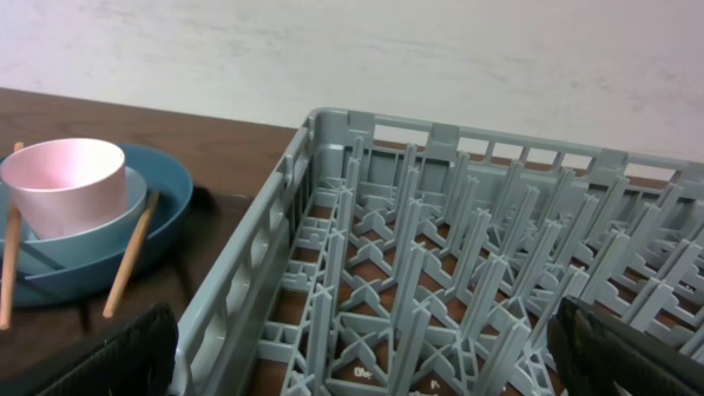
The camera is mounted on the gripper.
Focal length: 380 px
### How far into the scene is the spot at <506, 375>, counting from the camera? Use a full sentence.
The depth at the spot at <506, 375> is 8.6 inches.

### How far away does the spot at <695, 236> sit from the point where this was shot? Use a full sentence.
The depth at the spot at <695, 236> is 15.0 inches.

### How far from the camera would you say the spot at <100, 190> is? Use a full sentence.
The spot at <100, 190> lies at roughly 10.8 inches from the camera.

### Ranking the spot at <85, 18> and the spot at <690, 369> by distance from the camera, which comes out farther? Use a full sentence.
Looking at the spot at <85, 18> and the spot at <690, 369>, the one further back is the spot at <85, 18>.

